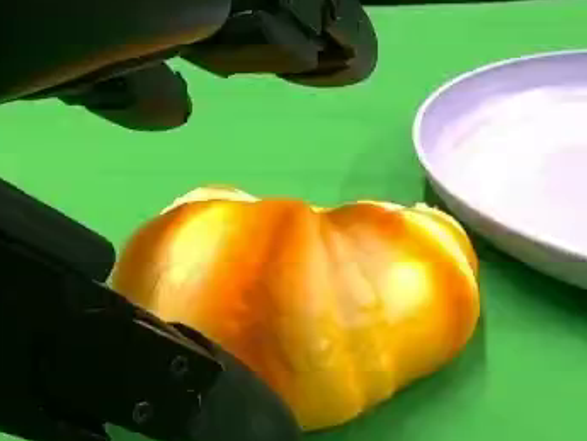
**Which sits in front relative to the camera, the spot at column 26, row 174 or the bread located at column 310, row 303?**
The bread located at column 310, row 303

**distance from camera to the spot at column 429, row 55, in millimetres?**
About 430 millimetres

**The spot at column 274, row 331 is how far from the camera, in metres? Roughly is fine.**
About 0.15 metres

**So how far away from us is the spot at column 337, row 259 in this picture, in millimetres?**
About 164 millimetres

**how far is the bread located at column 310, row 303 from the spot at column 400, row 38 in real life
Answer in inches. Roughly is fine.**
About 14 inches

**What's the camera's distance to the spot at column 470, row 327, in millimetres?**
About 182 millimetres

